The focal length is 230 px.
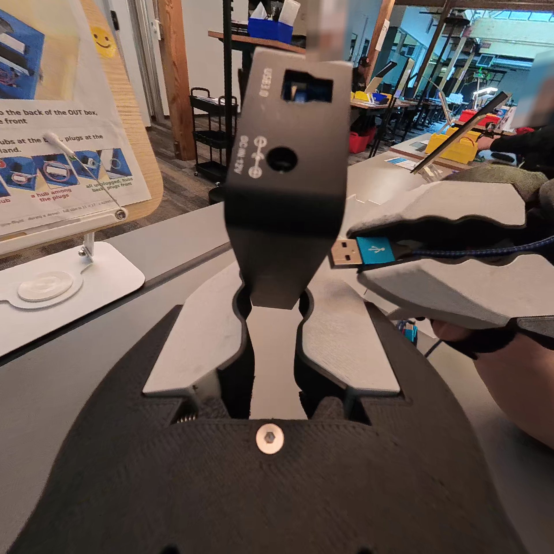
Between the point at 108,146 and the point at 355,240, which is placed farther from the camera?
the point at 108,146

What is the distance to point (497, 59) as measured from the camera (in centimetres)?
463.6

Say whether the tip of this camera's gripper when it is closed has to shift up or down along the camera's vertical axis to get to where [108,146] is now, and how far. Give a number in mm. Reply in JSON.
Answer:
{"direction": "up", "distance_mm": 144}

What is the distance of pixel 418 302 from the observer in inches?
3.59

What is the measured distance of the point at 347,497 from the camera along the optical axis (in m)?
0.042

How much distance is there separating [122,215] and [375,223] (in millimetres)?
306

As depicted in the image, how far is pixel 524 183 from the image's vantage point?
0.394ft

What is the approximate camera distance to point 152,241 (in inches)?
18.82

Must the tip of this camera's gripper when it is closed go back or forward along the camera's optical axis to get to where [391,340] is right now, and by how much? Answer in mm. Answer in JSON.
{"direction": "back", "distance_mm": 67}

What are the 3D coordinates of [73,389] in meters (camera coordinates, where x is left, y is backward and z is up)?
(0.230, -0.262, -0.127)

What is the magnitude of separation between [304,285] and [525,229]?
123 mm

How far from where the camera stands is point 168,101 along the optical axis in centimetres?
245.0

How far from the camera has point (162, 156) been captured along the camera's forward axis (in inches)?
110.44

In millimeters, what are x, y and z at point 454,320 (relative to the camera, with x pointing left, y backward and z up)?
(-73, -95, -18)

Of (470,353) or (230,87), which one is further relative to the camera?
(230,87)

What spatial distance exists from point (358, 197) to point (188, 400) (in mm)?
935

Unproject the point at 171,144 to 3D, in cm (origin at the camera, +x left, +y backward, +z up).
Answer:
(146.0, -320.9, 183.5)

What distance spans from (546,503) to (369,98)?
4872 millimetres

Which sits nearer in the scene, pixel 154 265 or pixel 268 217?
pixel 268 217

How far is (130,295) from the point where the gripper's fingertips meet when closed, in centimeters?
32.7

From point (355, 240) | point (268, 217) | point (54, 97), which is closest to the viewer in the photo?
point (268, 217)

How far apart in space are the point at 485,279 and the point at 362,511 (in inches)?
3.62

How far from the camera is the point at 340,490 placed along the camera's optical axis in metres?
0.043

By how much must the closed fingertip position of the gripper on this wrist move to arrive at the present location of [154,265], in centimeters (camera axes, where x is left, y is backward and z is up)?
(22.5, -28.2, 1.2)

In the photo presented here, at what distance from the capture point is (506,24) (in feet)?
14.068

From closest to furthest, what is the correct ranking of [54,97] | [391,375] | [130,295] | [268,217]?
[268,217]
[391,375]
[54,97]
[130,295]

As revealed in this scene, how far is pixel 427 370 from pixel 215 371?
0.062 meters
